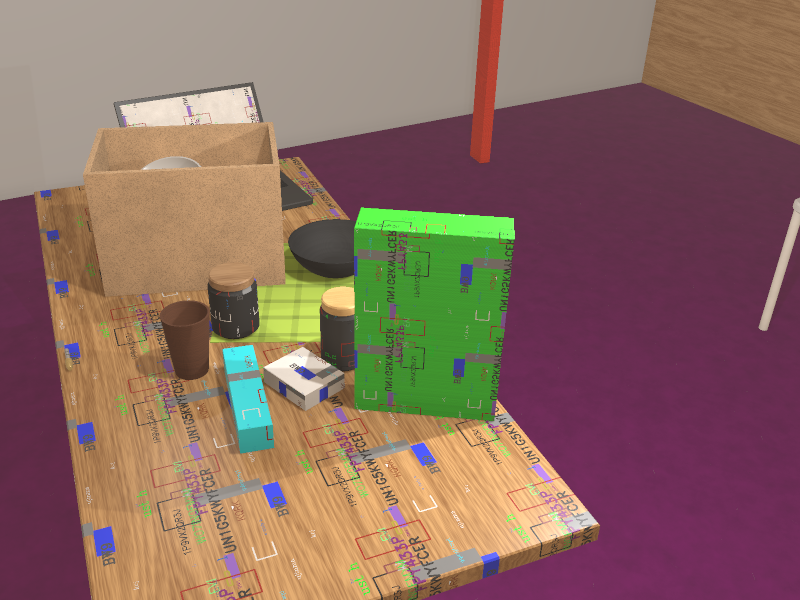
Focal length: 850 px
more distant: point (462, 382) or point (307, 335) - point (307, 335)
sensor-to-jar @ (337, 327) distance - 121 centimetres
the box @ (247, 399) z-depth - 113 centimetres
sensor-to-cup @ (187, 337) distance - 119 centimetres
sensor-to-point (381, 221) distance - 105 centimetres
point (485, 333) distance to camera - 110 centimetres
estimated 3D distance, the cup @ (187, 337) to the box @ (247, 399) - 13 centimetres
